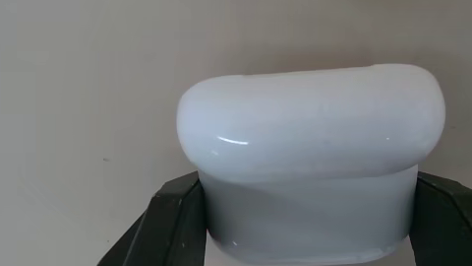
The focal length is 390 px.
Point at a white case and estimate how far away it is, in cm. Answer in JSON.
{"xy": [309, 165], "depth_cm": 7.5}
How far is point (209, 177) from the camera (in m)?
0.084
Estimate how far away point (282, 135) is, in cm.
7.3
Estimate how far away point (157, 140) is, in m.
0.091
